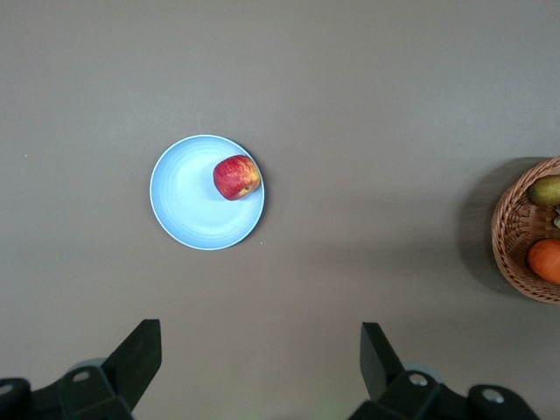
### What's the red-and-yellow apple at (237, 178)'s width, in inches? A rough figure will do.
3 in

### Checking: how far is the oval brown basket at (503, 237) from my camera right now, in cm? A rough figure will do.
54 cm

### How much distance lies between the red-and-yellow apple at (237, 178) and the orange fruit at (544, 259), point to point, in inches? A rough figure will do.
20 in

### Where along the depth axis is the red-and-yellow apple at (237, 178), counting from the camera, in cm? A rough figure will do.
53 cm

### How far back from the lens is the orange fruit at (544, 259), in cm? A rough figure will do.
53 cm

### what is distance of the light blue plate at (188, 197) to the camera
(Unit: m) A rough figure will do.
0.60 m

